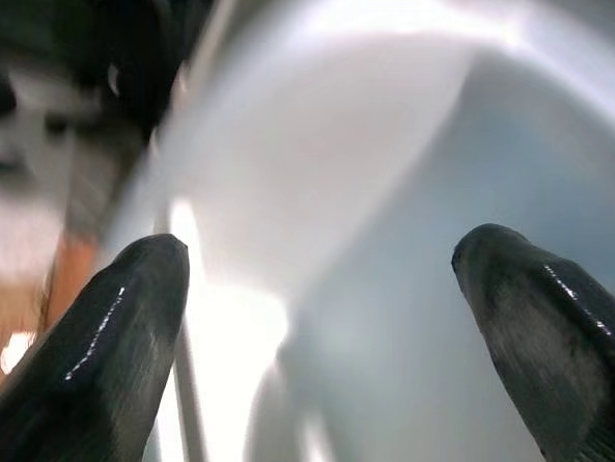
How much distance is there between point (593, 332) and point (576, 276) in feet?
0.040

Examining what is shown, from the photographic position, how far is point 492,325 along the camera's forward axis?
0.088 meters

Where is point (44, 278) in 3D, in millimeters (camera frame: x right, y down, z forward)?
(-566, 103, 877)

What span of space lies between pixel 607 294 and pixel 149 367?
7.9 cm

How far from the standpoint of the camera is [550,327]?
0.231 ft

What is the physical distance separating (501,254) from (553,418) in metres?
0.030

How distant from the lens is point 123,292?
6.9cm

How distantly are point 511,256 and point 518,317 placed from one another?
1.2 cm

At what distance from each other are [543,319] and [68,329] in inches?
3.02

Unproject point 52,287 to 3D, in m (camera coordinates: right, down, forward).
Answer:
(-0.545, 0.120, 0.873)

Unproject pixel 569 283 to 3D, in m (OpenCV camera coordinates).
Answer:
(0.044, 0.009, 0.071)

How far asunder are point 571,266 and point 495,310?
1.8 centimetres

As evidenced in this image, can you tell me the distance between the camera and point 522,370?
80 millimetres

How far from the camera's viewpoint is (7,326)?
2.704 ft

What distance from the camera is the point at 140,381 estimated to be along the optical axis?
0.235 ft

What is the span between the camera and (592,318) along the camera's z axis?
6.4 centimetres

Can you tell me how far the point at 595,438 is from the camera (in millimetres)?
63

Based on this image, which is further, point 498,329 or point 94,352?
point 498,329

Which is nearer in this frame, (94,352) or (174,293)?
(94,352)

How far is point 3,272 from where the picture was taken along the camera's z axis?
853 millimetres
